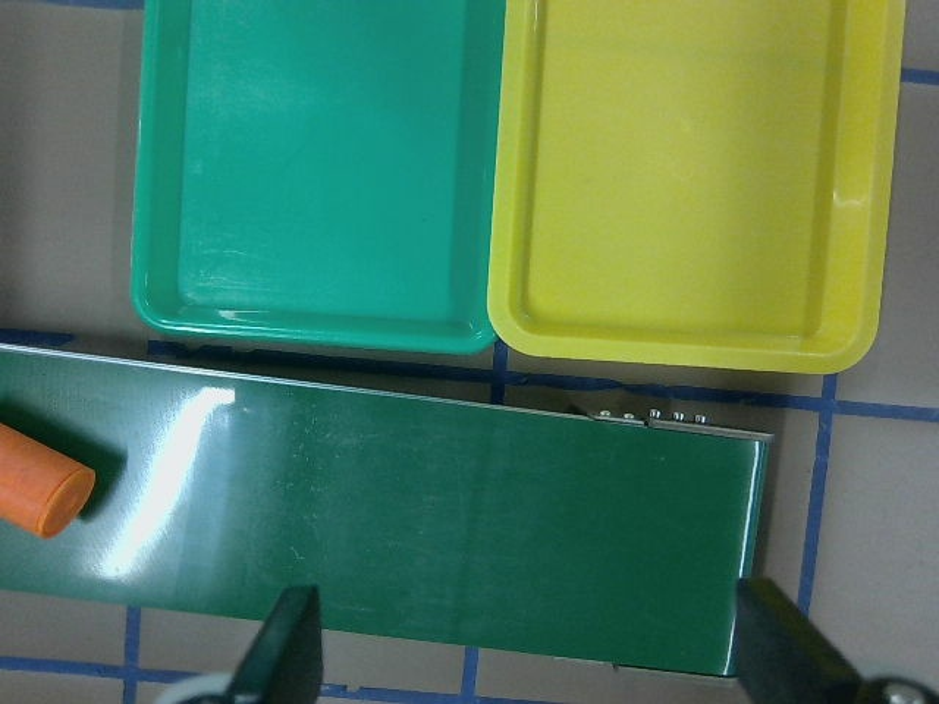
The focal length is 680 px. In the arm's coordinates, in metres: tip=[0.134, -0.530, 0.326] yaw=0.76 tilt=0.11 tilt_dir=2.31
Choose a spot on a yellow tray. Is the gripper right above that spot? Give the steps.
Yellow tray: at (696, 147)
Spot straight below the gripper: (493, 454)
Error right in the image ≈ 0.148 m
Error up in the image ≈ 0.207 m
Image right, in the arm's axes = (cos(yaw), sin(yaw)) = (cos(0.76), sin(0.76)) = (0.725, 0.689)
Image up, in the arm's axes = (-sin(yaw), cos(yaw)) = (-0.689, 0.725)
Move = error right × image right + error up × image up = 0.148 × (0.725, 0.689) + 0.207 × (-0.689, 0.725) = (-0.035, 0.252) m
New position = tip + move = (0.134, -0.530) + (-0.035, 0.252) = (0.099, -0.278) m
Length of the move = √((-0.035)² + 0.252²) = 0.254 m
Lined up (within 0.02 m)? 0.254 ≥ 0.02, so no
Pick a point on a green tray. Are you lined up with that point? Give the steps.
Green tray: at (317, 154)
Spot straight below the gripper: (493, 454)
Error right in the image ≈ -0.118 m
Error up in the image ≈ 0.204 m
Image right, in the arm's axes = (cos(yaw), sin(yaw)) = (cos(0.76), sin(0.76)) = (0.725, 0.689)
Image up, in the arm's axes = (-sin(yaw), cos(yaw)) = (-0.689, 0.725)
Move = error right × image right + error up × image up = -0.118 × (0.725, 0.689) + 0.204 × (-0.689, 0.725) = (-0.226, 0.067) m
New position = tip + move = (0.134, -0.530) + (-0.226, 0.067) = (-0.092, -0.463) m
Length of the move = √((-0.226)² + 0.067²) = 0.236 m
Lined up (within 0.02 m)? 0.236 ≥ 0.02, so no
